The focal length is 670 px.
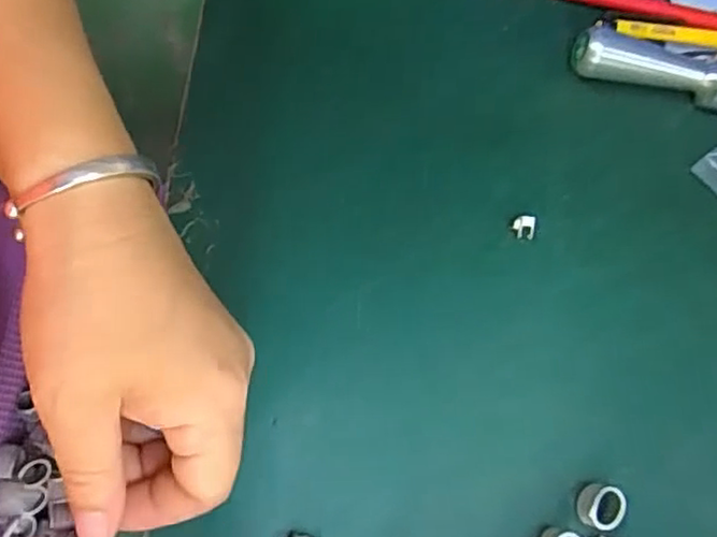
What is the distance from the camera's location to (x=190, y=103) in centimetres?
29.6

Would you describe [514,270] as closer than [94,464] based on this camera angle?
No

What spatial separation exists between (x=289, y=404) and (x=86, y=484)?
88mm

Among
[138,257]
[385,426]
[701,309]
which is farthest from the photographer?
[701,309]

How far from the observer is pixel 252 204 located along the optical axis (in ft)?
0.951

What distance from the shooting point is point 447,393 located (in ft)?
0.926

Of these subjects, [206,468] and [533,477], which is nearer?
[206,468]

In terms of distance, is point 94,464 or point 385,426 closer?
point 94,464

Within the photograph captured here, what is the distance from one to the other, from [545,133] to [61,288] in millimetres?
220

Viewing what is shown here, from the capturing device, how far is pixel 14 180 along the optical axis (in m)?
0.196

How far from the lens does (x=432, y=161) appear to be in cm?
29.9

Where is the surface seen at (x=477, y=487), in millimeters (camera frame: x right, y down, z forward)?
(46, 85, 277)

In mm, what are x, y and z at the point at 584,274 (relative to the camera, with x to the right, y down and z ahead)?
(96, 2, 303)

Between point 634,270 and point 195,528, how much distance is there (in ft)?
0.698

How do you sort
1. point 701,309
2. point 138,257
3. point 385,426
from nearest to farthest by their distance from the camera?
point 138,257 → point 385,426 → point 701,309

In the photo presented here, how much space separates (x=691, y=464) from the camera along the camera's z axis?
11.44 inches

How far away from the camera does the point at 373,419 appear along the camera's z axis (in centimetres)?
27.4

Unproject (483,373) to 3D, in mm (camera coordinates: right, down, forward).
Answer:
(50, 42, 287)

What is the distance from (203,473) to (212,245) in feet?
0.349

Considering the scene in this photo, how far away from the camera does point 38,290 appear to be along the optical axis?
19.2cm

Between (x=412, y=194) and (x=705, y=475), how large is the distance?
0.160 meters

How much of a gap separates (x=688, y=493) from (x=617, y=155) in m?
0.143

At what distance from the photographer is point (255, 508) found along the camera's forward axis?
0.869 ft
